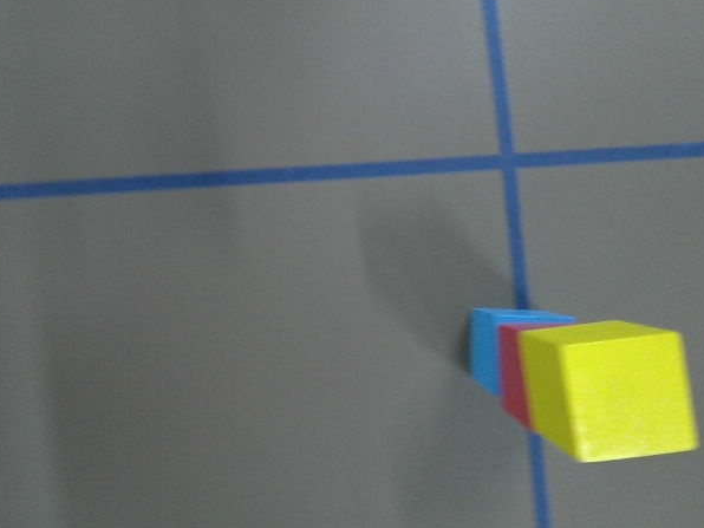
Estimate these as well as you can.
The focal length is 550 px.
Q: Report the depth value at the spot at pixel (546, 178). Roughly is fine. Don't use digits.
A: Fifteen inches
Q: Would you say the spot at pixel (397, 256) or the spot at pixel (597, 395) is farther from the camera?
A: The spot at pixel (397, 256)
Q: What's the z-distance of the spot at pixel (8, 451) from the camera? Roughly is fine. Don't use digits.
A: Fourteen inches
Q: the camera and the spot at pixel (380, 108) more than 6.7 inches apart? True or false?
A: True
